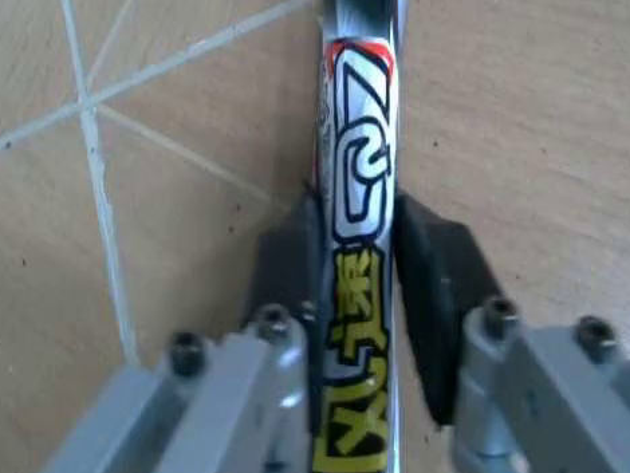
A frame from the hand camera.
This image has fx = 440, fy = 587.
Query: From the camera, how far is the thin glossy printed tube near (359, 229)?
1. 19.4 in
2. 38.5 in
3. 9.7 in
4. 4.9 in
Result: 4. 4.9 in
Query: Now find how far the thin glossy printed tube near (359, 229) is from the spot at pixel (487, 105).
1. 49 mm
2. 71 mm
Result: 2. 71 mm
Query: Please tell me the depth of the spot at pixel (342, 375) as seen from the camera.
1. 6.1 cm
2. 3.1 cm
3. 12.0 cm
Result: 3. 12.0 cm
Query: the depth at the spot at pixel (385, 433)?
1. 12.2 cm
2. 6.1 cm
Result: 1. 12.2 cm
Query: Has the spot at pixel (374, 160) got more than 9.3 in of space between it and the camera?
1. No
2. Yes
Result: 1. No
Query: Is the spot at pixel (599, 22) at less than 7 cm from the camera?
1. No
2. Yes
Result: 1. No
